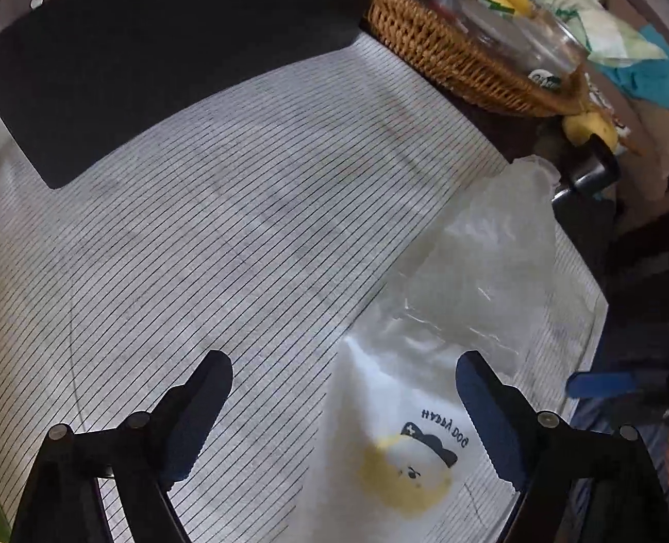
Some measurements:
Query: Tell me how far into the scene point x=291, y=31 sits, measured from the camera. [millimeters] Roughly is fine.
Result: It's 187 millimeters away.
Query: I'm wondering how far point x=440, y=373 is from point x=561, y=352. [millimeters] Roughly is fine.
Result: Just about 134 millimeters.
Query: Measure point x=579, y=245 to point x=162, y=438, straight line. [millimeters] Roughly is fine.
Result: approx 371 millimeters
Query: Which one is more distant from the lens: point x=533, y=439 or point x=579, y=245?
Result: I'd go with point x=579, y=245.
